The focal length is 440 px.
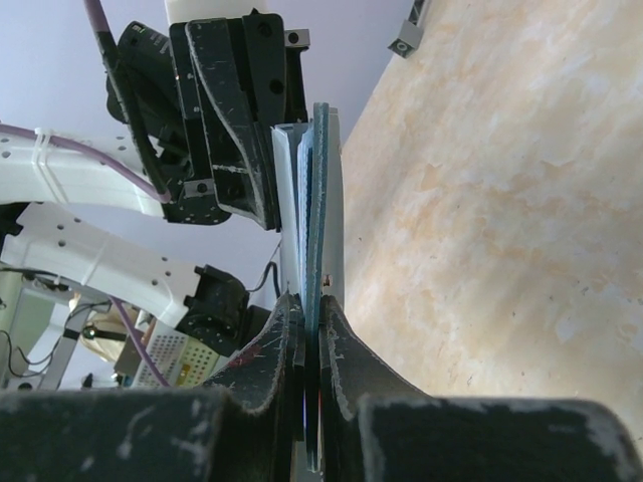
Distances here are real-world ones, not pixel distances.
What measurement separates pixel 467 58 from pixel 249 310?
0.387 metres

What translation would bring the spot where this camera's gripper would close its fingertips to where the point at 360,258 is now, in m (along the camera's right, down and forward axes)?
(0.046, -0.002, 0.340)

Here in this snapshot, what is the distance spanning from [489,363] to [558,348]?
0.153ft

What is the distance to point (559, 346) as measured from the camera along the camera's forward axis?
0.711 feet

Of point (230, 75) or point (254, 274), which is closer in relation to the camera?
point (230, 75)

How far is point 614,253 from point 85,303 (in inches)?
34.49

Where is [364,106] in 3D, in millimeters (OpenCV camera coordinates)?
(73, -228, 741)

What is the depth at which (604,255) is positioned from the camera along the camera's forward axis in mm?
212

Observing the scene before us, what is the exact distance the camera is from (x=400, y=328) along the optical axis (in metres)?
0.357

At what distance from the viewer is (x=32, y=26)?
0.643 metres

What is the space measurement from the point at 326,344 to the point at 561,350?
17.0 cm

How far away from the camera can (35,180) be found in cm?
37.3

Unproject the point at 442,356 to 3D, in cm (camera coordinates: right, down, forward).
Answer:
(8.3, 8.0, 29.7)

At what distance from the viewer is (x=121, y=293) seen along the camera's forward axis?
1.602 feet

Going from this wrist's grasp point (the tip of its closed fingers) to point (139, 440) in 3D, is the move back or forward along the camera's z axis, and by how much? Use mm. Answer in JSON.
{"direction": "back", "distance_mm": 117}

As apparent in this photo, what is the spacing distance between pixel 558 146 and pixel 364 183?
31.0 centimetres

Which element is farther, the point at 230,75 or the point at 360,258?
the point at 360,258

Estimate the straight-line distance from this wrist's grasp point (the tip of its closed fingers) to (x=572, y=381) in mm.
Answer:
141

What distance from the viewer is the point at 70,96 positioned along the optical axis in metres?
0.694

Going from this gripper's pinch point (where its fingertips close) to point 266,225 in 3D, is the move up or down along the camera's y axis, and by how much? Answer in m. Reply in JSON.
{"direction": "up", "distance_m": 0.028}

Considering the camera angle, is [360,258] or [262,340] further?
[360,258]

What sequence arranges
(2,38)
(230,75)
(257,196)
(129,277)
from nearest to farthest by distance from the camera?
1. (257,196)
2. (230,75)
3. (129,277)
4. (2,38)

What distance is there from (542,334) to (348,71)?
0.589 metres

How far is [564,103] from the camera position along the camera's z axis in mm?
279

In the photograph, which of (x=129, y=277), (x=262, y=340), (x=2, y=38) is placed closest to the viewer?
(x=262, y=340)

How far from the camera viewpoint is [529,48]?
0.337m

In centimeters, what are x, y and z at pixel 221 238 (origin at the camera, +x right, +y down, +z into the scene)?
(-19.6, -0.5, 85.4)
